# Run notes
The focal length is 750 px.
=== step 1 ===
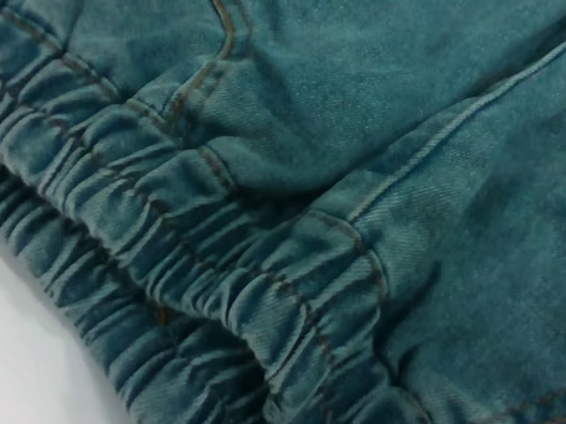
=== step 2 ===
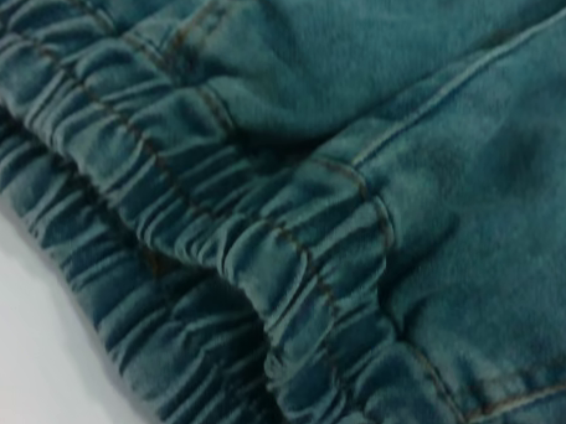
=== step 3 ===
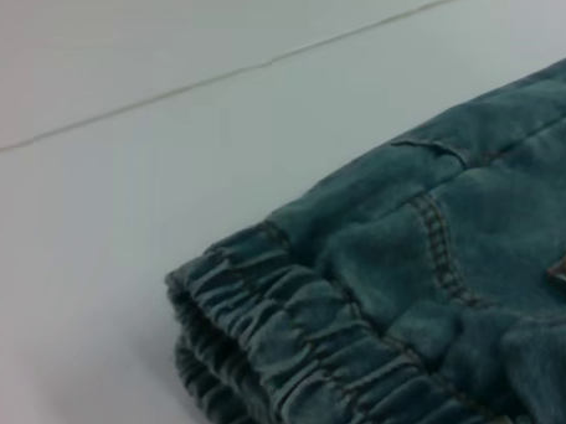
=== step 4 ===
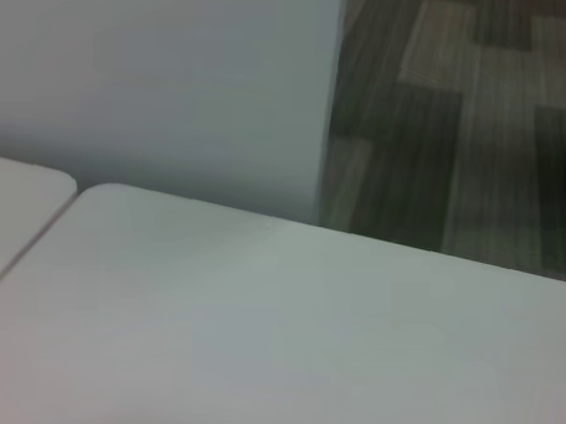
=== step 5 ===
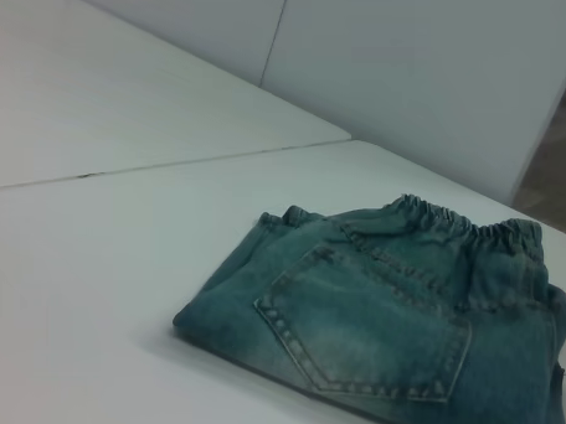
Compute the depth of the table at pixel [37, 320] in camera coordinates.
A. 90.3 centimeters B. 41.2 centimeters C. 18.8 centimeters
B. 41.2 centimeters
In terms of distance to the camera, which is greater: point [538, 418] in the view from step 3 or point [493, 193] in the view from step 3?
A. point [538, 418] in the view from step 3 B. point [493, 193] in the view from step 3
B. point [493, 193] in the view from step 3
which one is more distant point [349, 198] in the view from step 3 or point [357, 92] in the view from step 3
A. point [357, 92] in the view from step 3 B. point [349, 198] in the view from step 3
A. point [357, 92] in the view from step 3
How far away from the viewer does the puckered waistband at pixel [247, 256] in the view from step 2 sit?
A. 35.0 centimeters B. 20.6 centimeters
B. 20.6 centimeters
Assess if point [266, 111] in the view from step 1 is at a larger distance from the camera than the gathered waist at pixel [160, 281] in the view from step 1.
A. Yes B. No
A. Yes
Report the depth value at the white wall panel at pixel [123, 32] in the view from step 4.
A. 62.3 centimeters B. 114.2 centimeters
A. 62.3 centimeters
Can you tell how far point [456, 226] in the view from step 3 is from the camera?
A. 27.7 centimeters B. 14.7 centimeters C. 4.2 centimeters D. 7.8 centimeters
A. 27.7 centimeters
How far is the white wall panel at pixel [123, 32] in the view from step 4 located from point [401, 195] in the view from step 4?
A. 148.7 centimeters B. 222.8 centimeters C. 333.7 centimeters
A. 148.7 centimeters
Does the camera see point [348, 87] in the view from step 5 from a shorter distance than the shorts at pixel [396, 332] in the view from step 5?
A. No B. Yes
A. No
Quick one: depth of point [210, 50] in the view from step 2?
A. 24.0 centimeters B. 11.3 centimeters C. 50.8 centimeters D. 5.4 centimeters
A. 24.0 centimeters
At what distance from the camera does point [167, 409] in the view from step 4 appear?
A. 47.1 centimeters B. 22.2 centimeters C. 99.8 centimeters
A. 47.1 centimeters
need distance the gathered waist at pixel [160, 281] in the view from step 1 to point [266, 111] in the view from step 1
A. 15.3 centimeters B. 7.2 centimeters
B. 7.2 centimeters
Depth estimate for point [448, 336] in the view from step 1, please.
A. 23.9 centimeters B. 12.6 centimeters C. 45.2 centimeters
A. 23.9 centimeters
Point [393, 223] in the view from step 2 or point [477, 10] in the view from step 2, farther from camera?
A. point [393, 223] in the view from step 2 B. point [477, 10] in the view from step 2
B. point [477, 10] in the view from step 2
